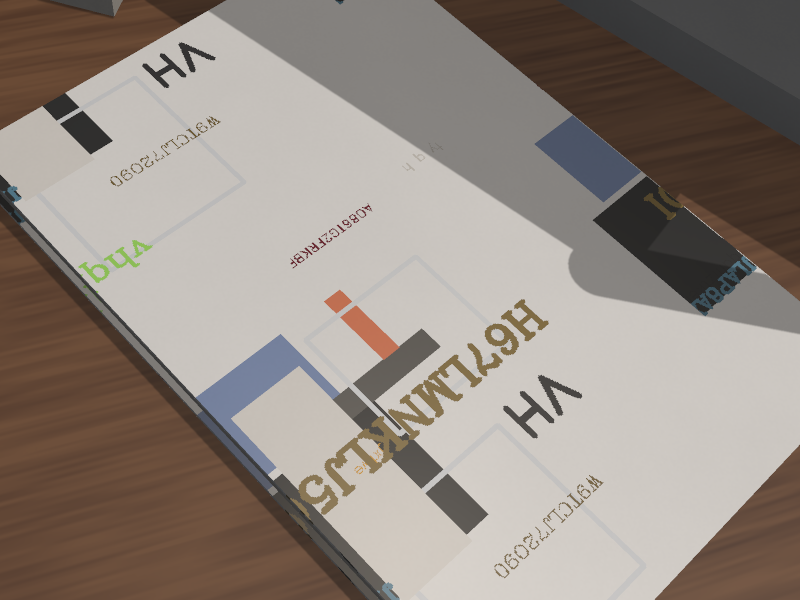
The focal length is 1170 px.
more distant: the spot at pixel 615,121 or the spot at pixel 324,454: The spot at pixel 615,121
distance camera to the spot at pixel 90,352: 25.3 cm
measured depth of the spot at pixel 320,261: 26.0 cm
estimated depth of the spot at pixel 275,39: 29.3 cm
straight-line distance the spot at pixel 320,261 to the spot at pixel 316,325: 1.6 cm
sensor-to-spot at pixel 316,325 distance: 25.2 cm
